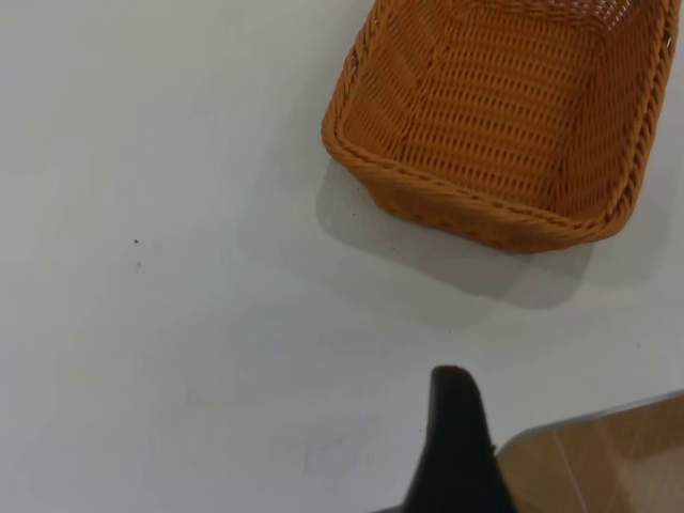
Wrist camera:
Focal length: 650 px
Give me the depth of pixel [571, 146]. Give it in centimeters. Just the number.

50.1

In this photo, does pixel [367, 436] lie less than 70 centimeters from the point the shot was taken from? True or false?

True

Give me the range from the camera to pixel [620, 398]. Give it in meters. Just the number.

0.426

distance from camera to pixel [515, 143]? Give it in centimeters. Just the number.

50.8

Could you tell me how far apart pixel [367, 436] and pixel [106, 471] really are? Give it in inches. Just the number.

6.5

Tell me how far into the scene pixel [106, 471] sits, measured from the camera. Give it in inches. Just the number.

16.2

